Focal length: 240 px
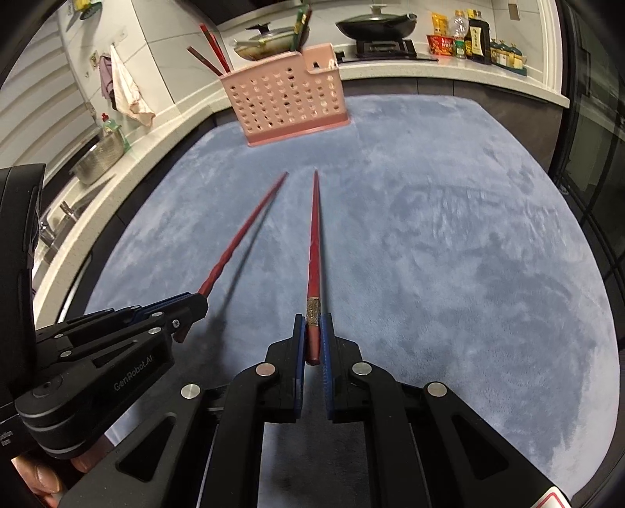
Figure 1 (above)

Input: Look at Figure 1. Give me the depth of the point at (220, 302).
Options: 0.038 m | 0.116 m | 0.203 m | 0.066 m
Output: 0.203 m
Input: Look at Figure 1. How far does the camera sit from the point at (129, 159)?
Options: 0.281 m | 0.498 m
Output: 0.498 m
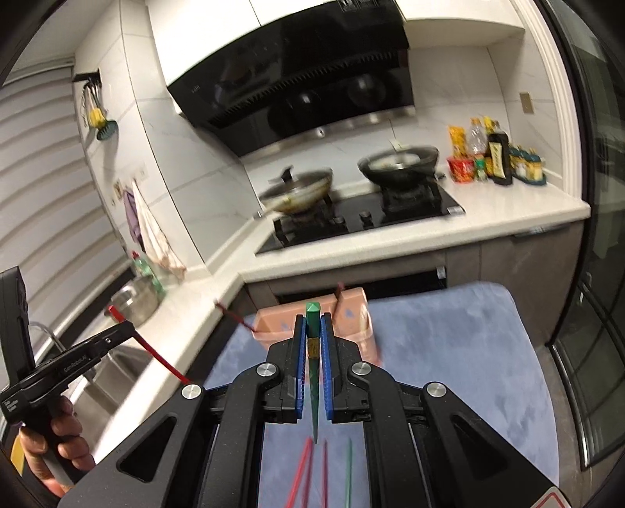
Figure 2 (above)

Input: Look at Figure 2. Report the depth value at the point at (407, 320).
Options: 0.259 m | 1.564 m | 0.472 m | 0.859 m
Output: 0.472 m
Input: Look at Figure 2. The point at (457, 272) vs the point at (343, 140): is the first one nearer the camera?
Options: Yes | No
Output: Yes
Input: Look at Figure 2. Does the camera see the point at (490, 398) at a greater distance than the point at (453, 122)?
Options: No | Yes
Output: No
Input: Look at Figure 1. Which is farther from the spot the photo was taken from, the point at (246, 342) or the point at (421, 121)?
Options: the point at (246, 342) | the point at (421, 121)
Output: the point at (421, 121)
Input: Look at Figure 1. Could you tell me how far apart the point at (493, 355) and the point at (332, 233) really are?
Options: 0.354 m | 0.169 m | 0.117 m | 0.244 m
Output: 0.169 m
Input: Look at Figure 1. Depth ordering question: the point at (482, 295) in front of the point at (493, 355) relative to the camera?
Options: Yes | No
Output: No
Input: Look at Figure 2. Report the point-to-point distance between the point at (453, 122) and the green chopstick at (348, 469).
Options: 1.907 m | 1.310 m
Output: 1.310 m
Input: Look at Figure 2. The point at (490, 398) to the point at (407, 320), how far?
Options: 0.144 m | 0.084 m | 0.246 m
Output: 0.246 m
